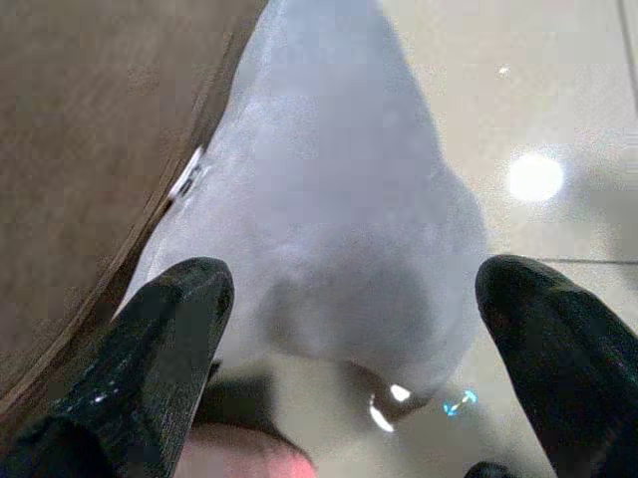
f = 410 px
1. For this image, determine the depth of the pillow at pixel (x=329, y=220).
21.9 cm
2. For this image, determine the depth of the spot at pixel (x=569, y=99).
59.4 cm
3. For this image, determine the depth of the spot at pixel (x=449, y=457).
48.5 cm
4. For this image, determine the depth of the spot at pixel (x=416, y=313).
28.8 cm
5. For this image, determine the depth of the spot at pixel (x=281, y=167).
21.1 cm
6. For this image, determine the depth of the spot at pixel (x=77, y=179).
20.5 cm
